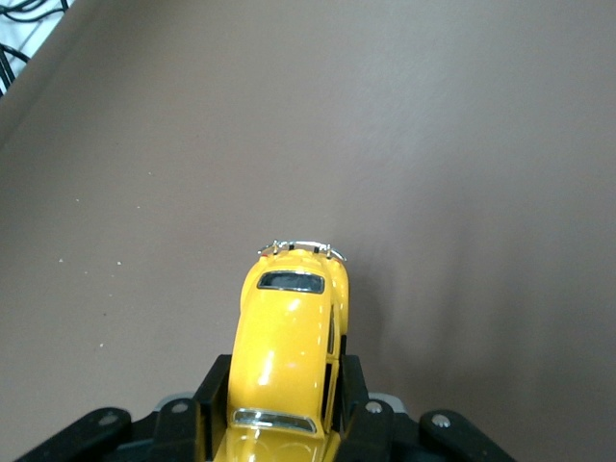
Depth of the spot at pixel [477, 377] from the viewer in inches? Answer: approx. 7.7 inches
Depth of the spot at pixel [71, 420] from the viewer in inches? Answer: approx. 8.8 inches
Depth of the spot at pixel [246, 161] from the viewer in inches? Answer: approx. 10.6 inches
